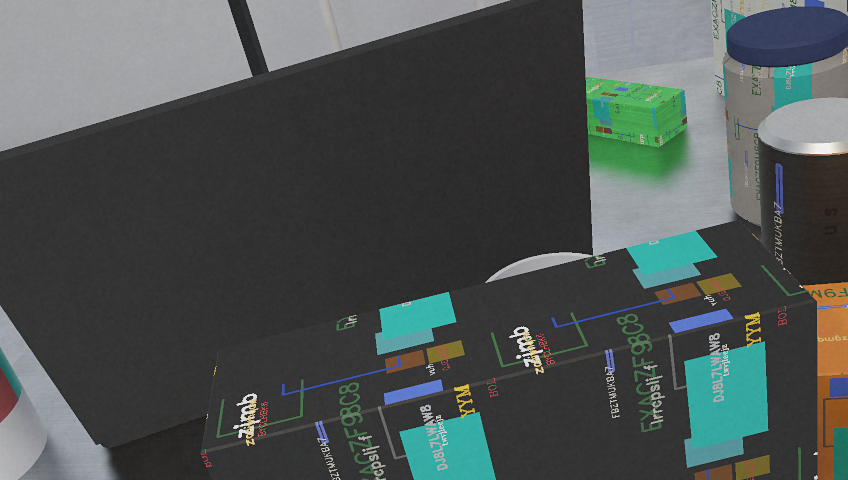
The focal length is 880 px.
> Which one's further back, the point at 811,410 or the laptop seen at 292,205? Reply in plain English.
Probably the laptop seen at 292,205.
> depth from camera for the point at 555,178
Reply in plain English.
The camera is 21.0 in from the point at 555,178.
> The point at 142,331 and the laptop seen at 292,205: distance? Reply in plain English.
Close to 4.6 in.
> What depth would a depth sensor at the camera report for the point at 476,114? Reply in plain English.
Estimated at 19.2 in.
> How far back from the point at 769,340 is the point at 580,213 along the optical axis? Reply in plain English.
10.5 in more distance.
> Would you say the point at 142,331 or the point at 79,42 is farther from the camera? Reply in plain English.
The point at 79,42 is the farther one.
